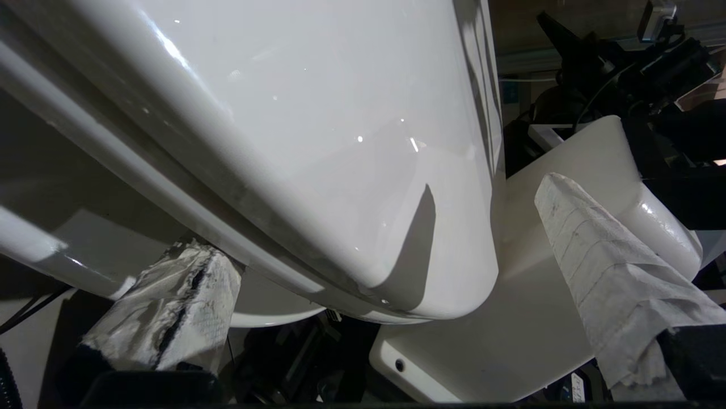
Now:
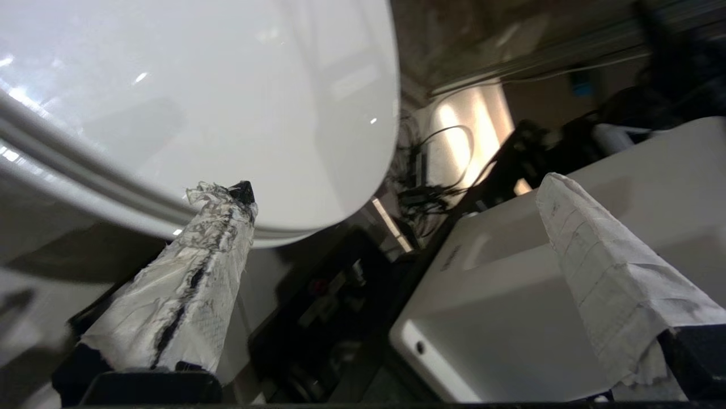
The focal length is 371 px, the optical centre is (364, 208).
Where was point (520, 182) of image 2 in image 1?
hidden
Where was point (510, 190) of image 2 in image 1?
hidden
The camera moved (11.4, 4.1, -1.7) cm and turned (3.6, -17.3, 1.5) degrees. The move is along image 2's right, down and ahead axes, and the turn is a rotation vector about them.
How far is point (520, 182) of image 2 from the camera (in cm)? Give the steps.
In image 1: hidden, so can't triangulate
Estimated depth ≈ 54.5 cm
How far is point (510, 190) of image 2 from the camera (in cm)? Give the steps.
In image 1: hidden, so can't triangulate
Estimated depth ≈ 53.0 cm
